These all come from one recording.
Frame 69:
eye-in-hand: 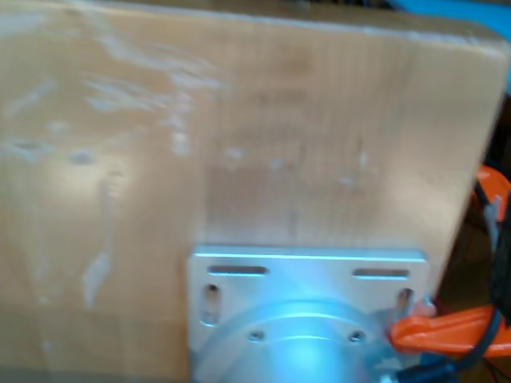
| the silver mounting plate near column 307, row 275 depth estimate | 286 mm |
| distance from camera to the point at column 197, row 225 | 279 mm |
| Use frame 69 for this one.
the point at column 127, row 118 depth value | 249 mm |
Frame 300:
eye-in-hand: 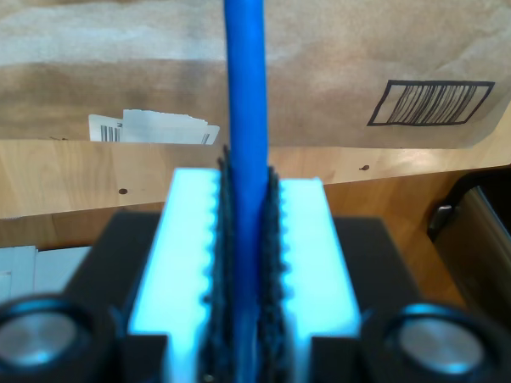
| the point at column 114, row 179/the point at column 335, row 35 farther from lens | the point at column 114, row 179 |
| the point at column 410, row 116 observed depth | 349 mm |
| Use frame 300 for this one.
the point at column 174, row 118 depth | 321 mm |
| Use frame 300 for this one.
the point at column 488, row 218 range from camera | 1730 mm |
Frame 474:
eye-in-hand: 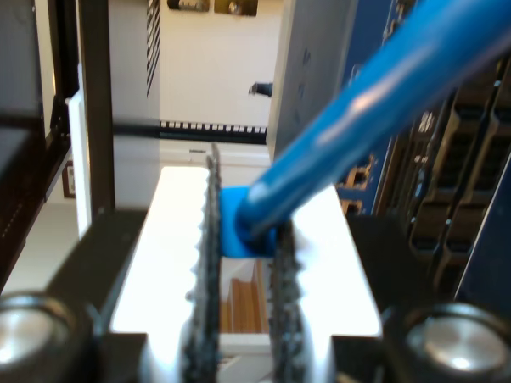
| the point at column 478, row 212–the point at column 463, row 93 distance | 93 mm |
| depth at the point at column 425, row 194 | 371 mm |
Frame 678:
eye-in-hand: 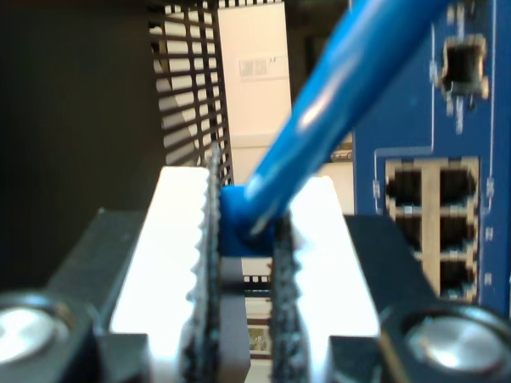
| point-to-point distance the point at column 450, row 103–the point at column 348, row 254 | 78 mm |
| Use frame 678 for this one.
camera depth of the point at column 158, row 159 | 388 mm |
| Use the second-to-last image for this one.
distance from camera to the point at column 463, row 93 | 335 mm |
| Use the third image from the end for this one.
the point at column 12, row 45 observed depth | 268 mm |
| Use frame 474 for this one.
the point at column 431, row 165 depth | 360 mm |
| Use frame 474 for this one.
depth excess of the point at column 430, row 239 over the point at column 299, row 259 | 306 mm |
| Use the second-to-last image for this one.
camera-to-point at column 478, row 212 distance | 377 mm |
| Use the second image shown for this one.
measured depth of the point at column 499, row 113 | 367 mm |
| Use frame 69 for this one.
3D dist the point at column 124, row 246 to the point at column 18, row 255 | 56 mm |
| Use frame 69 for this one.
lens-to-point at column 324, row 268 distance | 284 mm |
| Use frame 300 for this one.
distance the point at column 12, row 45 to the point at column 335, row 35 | 173 mm |
